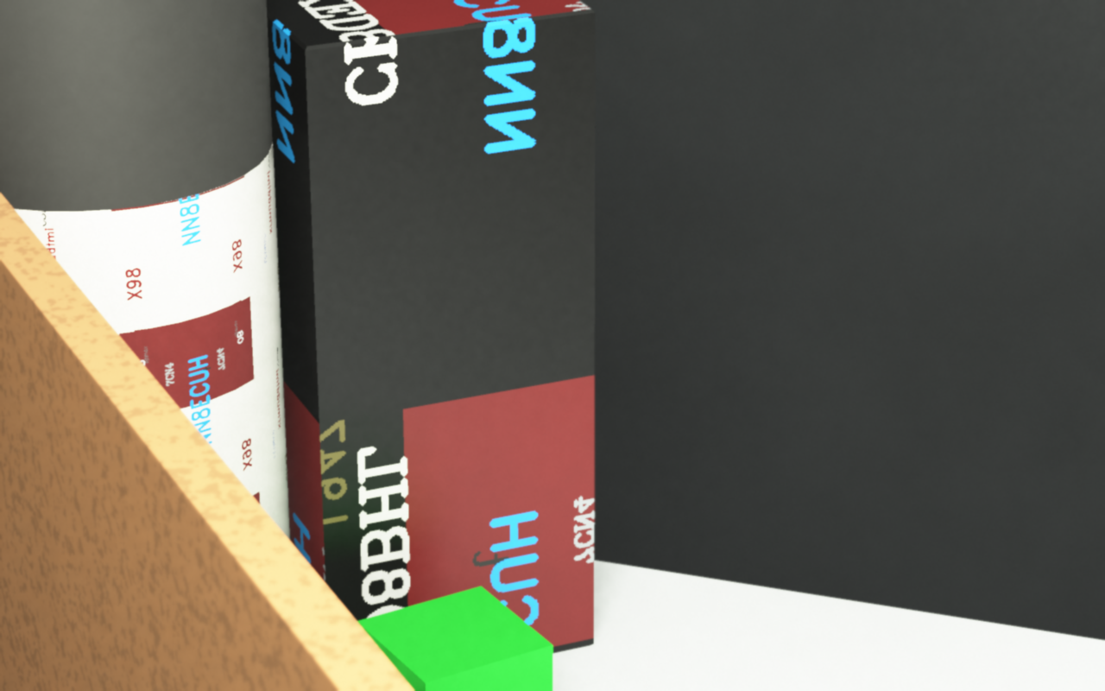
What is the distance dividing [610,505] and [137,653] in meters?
0.727

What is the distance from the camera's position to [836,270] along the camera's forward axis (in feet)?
3.668

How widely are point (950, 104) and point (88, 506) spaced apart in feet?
2.118

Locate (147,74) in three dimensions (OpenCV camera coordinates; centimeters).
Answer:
(-9.3, -6.2, 69.8)

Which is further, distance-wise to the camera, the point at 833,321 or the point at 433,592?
the point at 833,321

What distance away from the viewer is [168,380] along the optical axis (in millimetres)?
730

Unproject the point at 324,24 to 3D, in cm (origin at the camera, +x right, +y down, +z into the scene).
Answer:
(-5.6, -7.9, 74.8)

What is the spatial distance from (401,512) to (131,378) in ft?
1.091

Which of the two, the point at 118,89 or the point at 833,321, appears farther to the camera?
the point at 833,321

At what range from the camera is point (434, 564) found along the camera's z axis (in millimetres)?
802

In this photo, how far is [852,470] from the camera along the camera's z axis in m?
1.148

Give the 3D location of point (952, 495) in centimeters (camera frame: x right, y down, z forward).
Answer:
(15.0, 5.6, 113.8)

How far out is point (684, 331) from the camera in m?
1.148

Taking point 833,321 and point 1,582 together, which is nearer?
point 1,582

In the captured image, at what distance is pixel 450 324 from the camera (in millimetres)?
776

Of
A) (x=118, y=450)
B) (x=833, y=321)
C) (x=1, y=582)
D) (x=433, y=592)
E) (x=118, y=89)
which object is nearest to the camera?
(x=118, y=450)

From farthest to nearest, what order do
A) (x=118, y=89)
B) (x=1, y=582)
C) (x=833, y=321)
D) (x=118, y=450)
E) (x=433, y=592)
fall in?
(x=833, y=321), (x=433, y=592), (x=118, y=89), (x=1, y=582), (x=118, y=450)

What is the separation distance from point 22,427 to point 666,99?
62.3 centimetres

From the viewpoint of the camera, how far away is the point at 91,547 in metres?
0.483

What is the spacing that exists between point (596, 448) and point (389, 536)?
39.3 centimetres

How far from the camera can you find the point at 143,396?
45.7cm

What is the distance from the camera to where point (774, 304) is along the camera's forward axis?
113.2 cm

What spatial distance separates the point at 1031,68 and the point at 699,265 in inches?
5.90
